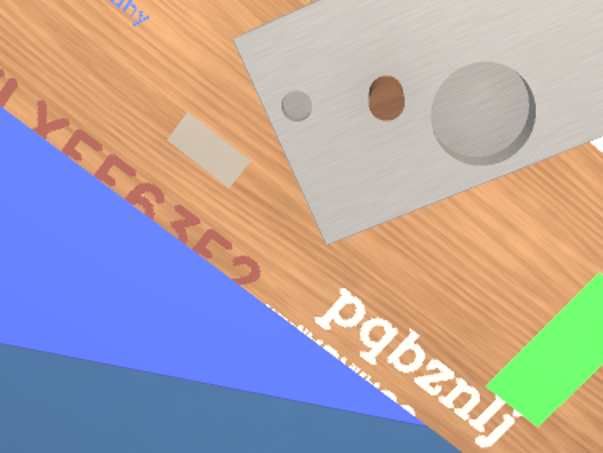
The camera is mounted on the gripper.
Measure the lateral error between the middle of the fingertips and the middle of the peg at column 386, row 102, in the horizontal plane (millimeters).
26
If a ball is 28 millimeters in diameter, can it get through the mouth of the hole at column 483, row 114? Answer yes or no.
yes
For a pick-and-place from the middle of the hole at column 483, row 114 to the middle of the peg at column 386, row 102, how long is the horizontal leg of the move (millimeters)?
42
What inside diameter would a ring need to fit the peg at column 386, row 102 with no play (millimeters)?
14
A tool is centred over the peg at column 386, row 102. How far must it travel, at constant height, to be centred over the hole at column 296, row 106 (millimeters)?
38
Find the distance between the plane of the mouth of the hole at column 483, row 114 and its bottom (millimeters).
17
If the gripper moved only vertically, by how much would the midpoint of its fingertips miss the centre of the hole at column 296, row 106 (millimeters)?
41
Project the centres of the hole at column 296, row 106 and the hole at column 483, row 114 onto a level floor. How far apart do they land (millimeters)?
78
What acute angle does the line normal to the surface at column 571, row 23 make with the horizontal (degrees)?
90
